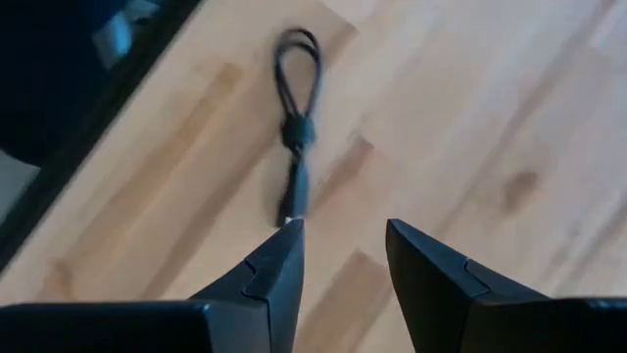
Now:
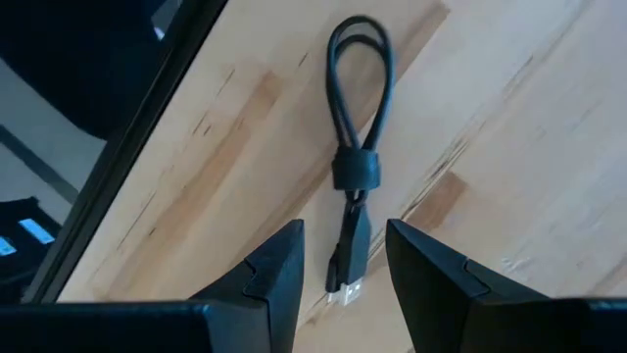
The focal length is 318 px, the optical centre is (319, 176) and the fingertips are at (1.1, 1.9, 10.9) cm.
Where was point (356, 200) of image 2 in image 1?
[299, 155]
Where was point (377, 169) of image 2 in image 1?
[313, 129]
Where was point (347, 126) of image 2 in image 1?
[291, 101]
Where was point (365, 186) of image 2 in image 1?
[305, 141]
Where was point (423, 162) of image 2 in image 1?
[342, 130]
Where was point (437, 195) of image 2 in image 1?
[353, 153]
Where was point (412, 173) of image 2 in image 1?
[336, 137]
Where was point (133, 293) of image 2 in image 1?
[93, 256]
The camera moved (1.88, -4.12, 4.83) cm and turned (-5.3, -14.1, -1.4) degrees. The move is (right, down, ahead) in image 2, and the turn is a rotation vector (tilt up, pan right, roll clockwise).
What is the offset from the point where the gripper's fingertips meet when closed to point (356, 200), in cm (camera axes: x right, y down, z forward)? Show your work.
Match in image 1: (299, 155)
Lens distortion: small
Corrected for the turn = (299, 155) rotated by (5.3, 14.1, 1.4) degrees = (379, 125)
Disparity in y = 125 − 200 = -75 px
Pixels from centre = 125 − 176 = -51 px
Depth = (focal length × move down − pixels from centre × move ahead) ÷ disparity = (318 × (-4.12) − (-51) × 4.83) ÷ (-75) = (-1310.16 − (-246.33)) ÷ (-75) = -1063.83 ÷ (-75) = 14.2 cm
Right of the camera = (x − centre x) × depth ÷ focal length = (356 − 319) × 14.2 ÷ 318 = 1.7 cm
Down from the camera = (y − centre y) × depth ÷ focal length = (200 − 176) × 14.2 ÷ 318 = 1.1 cm
Offset = (right, down, depth) − fingertips = (1.7, 1.1, 14.2) − (1.1, 1.9, 10.9) = (0.6, -0.8, 3.3) cm
Between the fingers? no
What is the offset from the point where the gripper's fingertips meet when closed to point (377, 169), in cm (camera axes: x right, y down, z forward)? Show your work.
Match in image 1: (313, 129)
Lens distortion: small
Corrected for the turn = (313, 129) rotated by (5.3, 14.1, 1.4) degrees = (395, 97)
Disparity in y = 97 − 169 = -72 px
Pixels from centre = 97 − 176 = -79 px
Depth = (focal length × move down − pixels from centre × move ahead) ÷ disparity = (318 × (-4.12) − (-79) × 4.83) ÷ (-72) = (-1310.16 − (-381.57)) ÷ (-72) = -928.59 ÷ (-72) = 12.9 cm
Right of the camera = (x − centre x) × depth ÷ focal length = (377 − 319) × 12.9 ÷ 318 = 2.4 cm
Down from the camera = (y − centre y) × depth ÷ focal length = (169 − 176) × 12.9 ÷ 318 = -0.3 cm
Offset = (right, down, depth) − fingertips = (2.4, -0.3, 12.9) − (1.1, 1.9, 10.9) = (1.3, -2.2, 2.0) cm
Between the fingers? no
